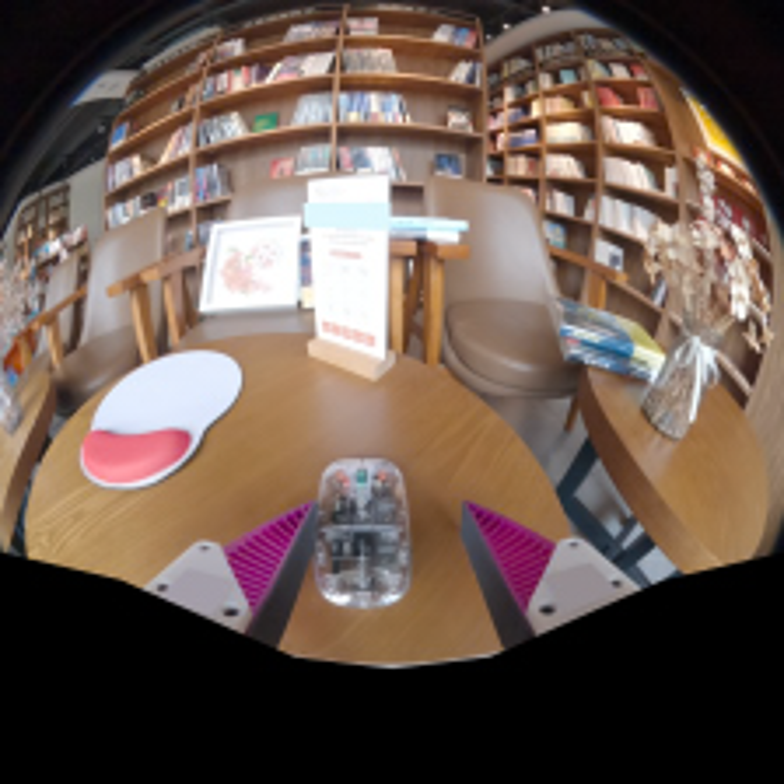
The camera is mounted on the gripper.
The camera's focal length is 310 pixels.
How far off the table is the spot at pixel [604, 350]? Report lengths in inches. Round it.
1 inch
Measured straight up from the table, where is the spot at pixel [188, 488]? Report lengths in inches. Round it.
0 inches
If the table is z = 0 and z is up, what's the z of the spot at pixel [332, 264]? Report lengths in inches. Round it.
5 inches
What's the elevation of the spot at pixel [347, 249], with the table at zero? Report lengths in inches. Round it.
6 inches
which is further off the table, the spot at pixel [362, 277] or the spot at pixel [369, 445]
the spot at pixel [362, 277]
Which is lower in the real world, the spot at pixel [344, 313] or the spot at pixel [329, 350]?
the spot at pixel [329, 350]
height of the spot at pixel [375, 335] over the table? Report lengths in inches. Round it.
2 inches
